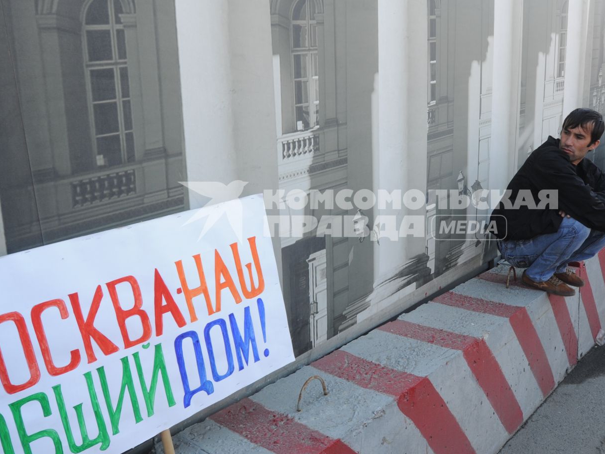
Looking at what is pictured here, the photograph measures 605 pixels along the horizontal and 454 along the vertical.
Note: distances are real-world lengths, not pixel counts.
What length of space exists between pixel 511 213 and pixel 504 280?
1.62 ft

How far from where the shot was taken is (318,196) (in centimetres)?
324

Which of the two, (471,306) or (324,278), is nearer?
(324,278)

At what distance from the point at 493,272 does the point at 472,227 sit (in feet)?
1.33

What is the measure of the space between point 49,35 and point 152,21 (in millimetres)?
408

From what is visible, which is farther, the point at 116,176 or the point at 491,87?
the point at 491,87

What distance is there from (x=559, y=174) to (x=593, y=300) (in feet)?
4.09

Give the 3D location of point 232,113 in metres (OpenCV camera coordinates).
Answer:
(-0.29, -0.49, 2.81)

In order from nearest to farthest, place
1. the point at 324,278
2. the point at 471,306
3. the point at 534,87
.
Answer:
1. the point at 324,278
2. the point at 471,306
3. the point at 534,87

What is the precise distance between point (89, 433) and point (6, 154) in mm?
922

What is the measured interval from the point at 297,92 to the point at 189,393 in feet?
4.61

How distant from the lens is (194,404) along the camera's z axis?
96.8 inches

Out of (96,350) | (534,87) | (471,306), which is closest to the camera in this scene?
(96,350)

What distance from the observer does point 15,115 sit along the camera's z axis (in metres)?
2.11

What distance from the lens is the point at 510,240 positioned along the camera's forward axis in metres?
4.37

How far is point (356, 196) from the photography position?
3.49m

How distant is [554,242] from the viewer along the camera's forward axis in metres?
4.14

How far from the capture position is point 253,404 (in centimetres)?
294

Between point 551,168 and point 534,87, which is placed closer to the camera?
point 551,168

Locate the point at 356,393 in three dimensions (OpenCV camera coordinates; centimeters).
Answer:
(25, 75, 294)

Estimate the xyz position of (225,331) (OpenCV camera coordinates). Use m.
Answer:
(-0.29, 0.40, 2.56)

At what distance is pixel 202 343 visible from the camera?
8.13ft

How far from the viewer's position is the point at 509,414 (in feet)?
12.0
